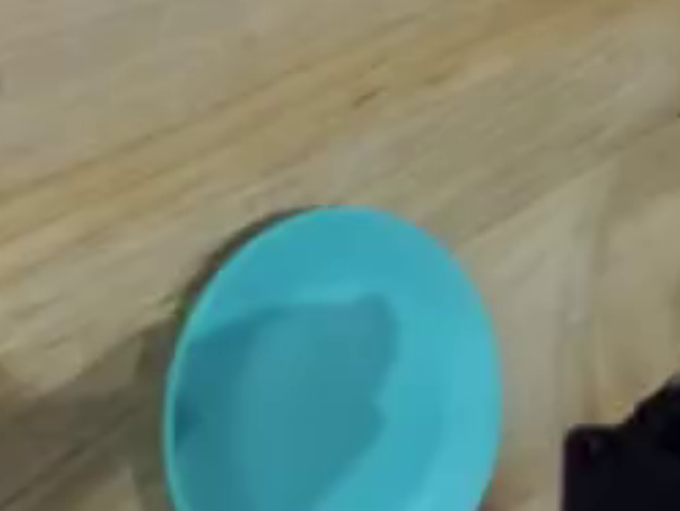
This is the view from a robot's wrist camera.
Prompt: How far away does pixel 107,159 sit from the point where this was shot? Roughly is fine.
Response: 25 cm

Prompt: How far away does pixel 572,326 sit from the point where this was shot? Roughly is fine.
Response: 35 cm

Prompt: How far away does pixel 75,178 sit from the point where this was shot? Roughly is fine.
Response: 25 cm

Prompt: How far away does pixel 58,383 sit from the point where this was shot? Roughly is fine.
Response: 24 cm

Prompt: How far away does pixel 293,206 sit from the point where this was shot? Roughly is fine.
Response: 28 cm

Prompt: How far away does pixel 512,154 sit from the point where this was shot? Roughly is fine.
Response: 34 cm

